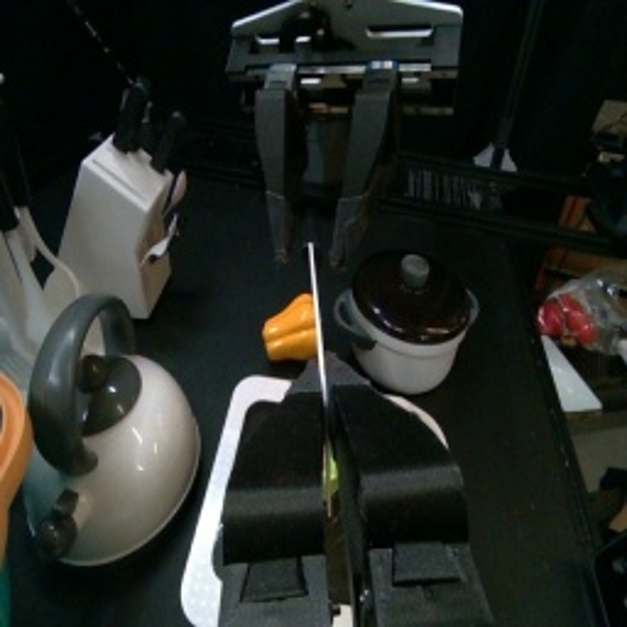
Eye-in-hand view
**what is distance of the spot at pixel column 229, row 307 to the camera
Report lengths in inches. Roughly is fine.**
19 inches

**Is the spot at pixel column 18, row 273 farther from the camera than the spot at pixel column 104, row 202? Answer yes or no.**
no

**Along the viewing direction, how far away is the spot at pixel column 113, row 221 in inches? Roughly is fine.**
15 inches

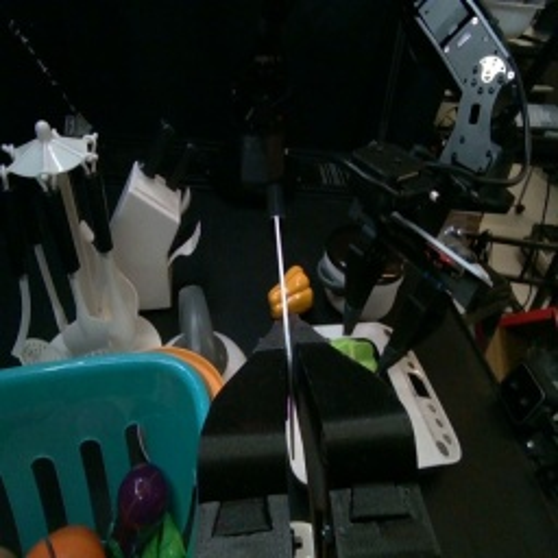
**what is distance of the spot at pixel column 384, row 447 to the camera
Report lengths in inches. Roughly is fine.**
3 inches

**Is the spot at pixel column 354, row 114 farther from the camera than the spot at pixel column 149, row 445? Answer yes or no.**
yes

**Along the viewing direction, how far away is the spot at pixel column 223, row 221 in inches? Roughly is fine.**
26 inches

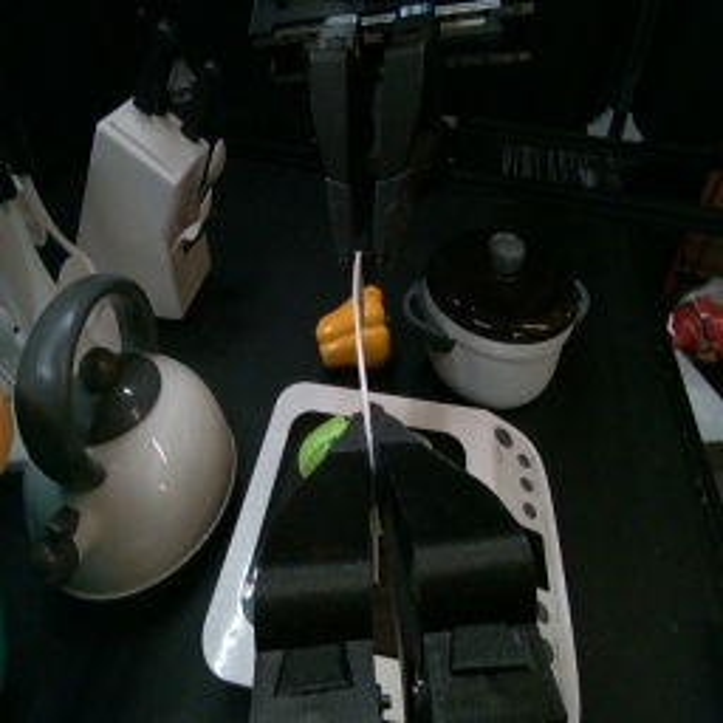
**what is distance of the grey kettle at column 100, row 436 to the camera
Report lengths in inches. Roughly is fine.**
10 inches

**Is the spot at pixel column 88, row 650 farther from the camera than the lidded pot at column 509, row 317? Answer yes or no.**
no

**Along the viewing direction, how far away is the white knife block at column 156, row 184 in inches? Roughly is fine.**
15 inches

